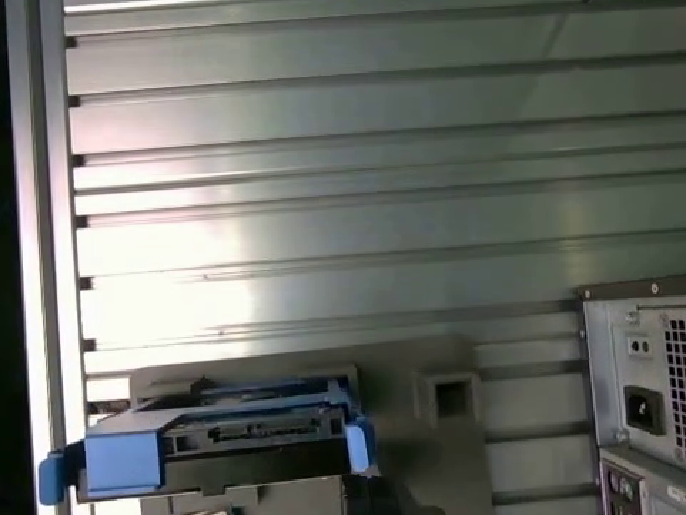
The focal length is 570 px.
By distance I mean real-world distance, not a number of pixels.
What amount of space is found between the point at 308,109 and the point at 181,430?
23.6 cm

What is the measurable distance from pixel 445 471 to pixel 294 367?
115mm

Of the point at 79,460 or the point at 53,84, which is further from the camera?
the point at 53,84

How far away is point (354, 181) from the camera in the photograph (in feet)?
1.21

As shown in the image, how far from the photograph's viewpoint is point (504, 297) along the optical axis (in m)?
0.37

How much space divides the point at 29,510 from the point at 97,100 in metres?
1.07

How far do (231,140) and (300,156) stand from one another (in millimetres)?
45

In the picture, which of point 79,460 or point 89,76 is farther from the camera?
point 89,76

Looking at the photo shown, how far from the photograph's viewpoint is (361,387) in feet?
1.14

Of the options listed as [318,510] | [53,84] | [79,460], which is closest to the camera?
[79,460]

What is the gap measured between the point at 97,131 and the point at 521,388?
31.9 cm

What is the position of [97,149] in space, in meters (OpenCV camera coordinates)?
(-0.158, -0.070, 0.363)

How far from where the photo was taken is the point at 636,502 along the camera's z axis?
1.008ft

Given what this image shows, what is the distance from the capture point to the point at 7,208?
1.15 meters

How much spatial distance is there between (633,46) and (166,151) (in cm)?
31.8

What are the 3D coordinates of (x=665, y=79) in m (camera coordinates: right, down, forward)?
(0.216, -0.119, 0.385)

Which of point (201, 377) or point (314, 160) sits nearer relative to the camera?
point (201, 377)

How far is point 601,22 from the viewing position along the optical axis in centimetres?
38.7

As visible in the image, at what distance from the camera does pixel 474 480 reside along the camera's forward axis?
13.69 inches

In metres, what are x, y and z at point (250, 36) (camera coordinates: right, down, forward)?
(-0.061, -0.144, 0.374)

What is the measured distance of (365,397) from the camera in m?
0.35

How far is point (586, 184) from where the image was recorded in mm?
376

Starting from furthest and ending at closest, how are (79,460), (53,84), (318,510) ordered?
(53,84) > (318,510) > (79,460)
